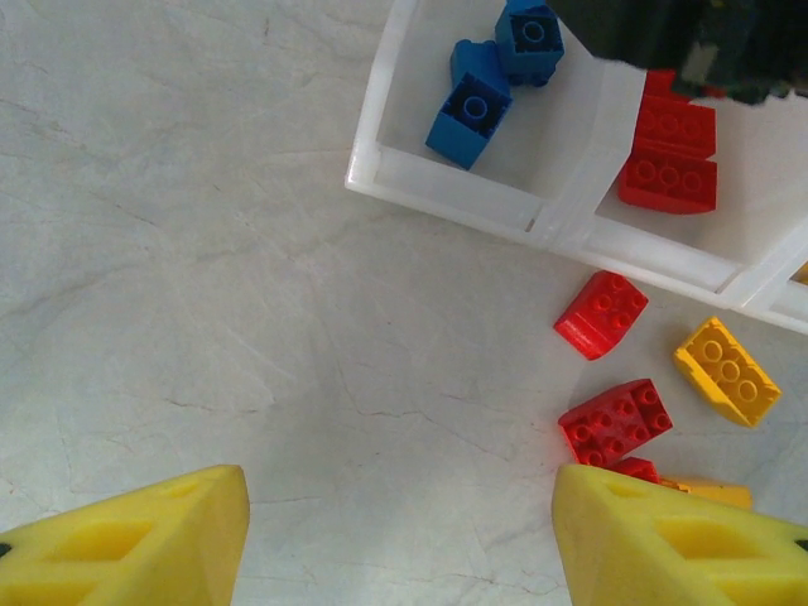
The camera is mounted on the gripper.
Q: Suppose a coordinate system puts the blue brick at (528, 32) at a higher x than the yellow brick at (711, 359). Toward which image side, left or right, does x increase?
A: left
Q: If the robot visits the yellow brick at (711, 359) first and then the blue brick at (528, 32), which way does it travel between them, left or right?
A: left
